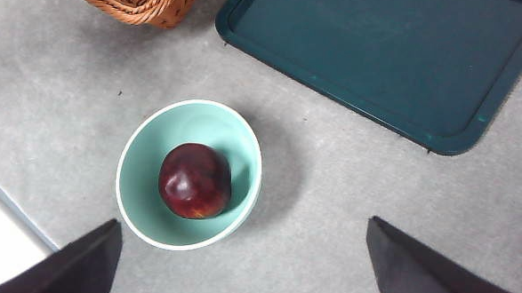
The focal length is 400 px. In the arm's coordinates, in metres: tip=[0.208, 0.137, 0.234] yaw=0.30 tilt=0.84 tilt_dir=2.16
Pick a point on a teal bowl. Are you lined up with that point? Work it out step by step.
Teal bowl: at (144, 144)
Spot straight below the gripper: (325, 284)
Error right in the picture ≈ -0.138 m
Error up in the picture ≈ 0.109 m
Picture right, in the arm's axes = (cos(yaw), sin(yaw)) = (cos(0.30), sin(0.30)) = (0.955, 0.296)
Picture up, in the arm's axes = (-sin(yaw), cos(yaw)) = (-0.296, 0.955)
Move = error right × picture right + error up × picture up = -0.138 × (0.955, 0.296) + 0.109 × (-0.296, 0.955) = (-0.164, 0.063) m
Target = tip + move = (0.208, 0.137) + (-0.164, 0.063) = (0.044, 0.200) m
Distance to move = √((-0.164)² + 0.063²) = 0.176 m
Lined up (within 0.02 m)? 0.176 ≥ 0.02, so no
